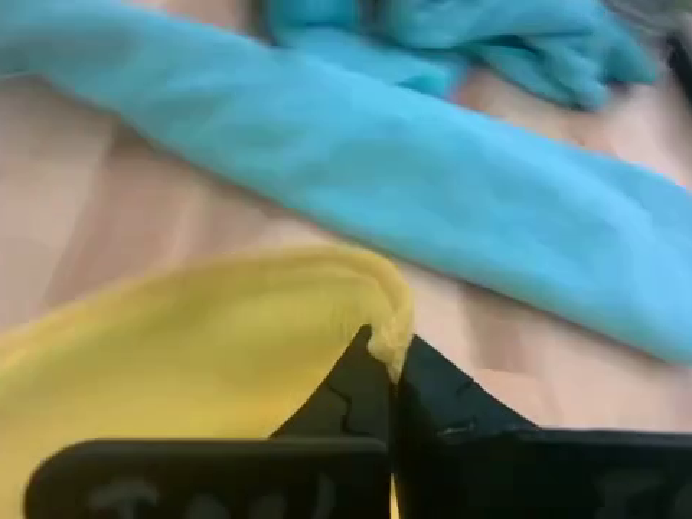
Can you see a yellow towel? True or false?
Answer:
True.
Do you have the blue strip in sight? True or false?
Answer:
True.
